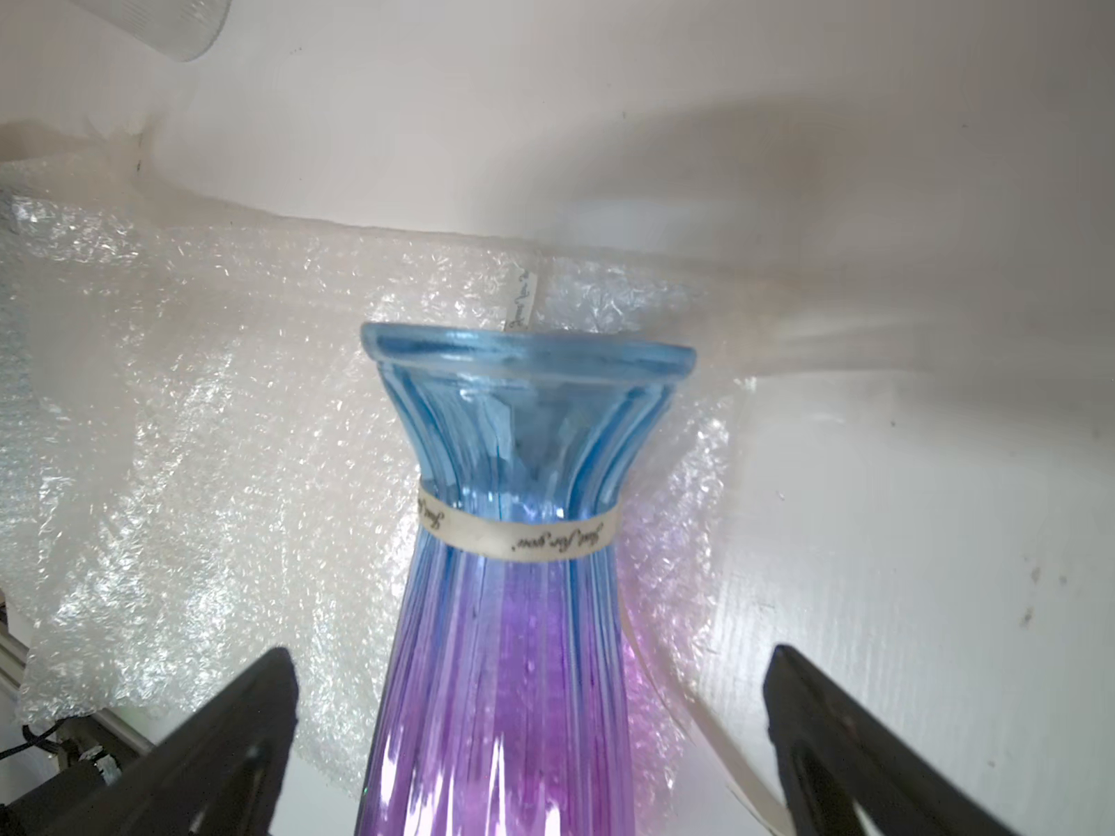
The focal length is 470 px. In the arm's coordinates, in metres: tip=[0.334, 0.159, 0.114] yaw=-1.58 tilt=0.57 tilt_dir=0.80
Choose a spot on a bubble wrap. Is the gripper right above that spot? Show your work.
Bubble wrap: at (114, 390)
Spot straight below the gripper: (629, 526)
Gap right in the image ~ -0.361 m
Gap up in the image ~ 0.044 m
Image right, in the arm's axes = (cos(yaw), sin(yaw)) = (cos(-1.58), sin(-1.58)) = (-0.009, -1.000)
Image up, in the arm's axes = (-sin(yaw), cos(yaw)) = (1.000, -0.009)
Move = gap right * image right + gap up * image up = -0.361 * (-0.009, -1.000) + 0.044 * (1.000, -0.009) = (0.047, 0.361) m
New position = tip + move = (0.334, 0.159) + (0.047, 0.361) = (0.381, 0.520) m
Distance to move = sqrt(0.047**2 + 0.361**2) = 0.364 m
Lined up (within 0.02 m)? 0.364 >= 0.02, so no
